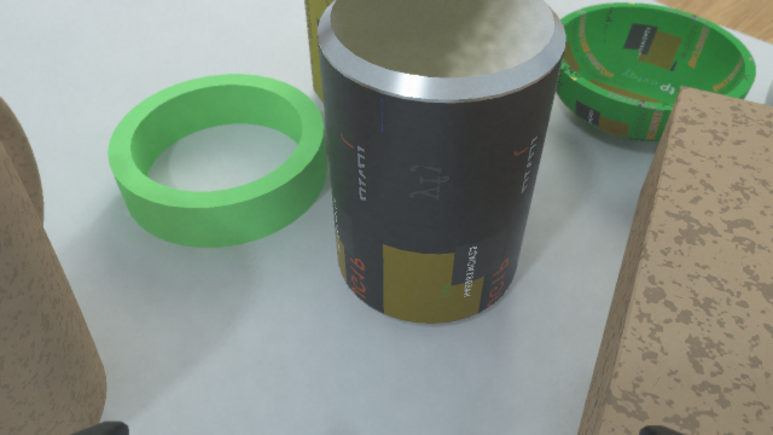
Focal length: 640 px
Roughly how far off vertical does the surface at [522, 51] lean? Approximately 90°
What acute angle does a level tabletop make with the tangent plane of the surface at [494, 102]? Approximately 89°
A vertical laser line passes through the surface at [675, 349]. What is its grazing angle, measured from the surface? Approximately 90°
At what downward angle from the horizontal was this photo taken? Approximately 46°
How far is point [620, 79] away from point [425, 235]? Approximately 199 mm
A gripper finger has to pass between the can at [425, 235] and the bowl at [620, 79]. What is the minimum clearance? Approximately 63 mm
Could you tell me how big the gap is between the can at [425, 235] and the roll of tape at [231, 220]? Approximately 22 mm
